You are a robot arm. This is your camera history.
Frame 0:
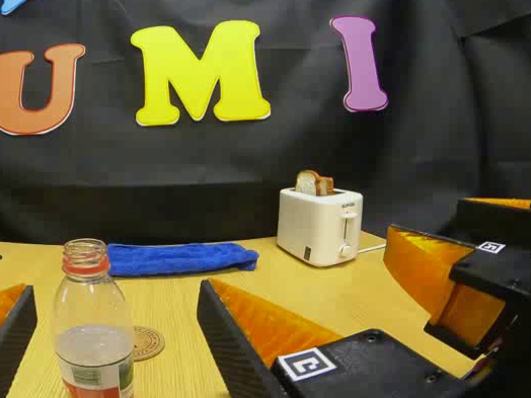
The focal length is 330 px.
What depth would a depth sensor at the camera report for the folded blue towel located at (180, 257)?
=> About 59.3 cm
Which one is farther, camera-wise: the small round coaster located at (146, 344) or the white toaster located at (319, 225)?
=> The white toaster
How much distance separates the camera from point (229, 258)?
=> About 60.1 cm
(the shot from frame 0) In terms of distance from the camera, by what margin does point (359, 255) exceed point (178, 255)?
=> About 9.3 cm
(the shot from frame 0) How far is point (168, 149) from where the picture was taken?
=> About 70.2 cm
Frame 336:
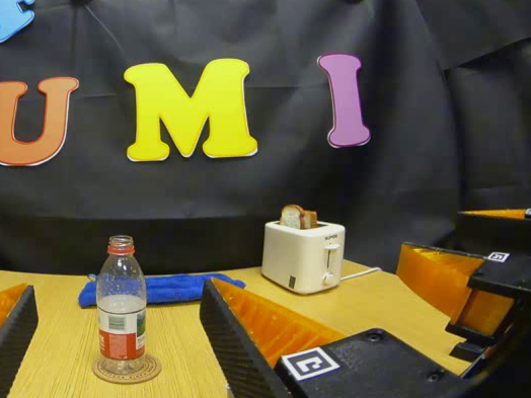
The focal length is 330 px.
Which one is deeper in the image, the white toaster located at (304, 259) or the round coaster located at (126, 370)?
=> The white toaster
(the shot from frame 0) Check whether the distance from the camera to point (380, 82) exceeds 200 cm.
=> No
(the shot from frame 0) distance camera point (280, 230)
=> About 74.3 cm
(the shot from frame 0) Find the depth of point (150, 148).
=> About 69.1 cm
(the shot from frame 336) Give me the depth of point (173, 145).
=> About 74.3 cm
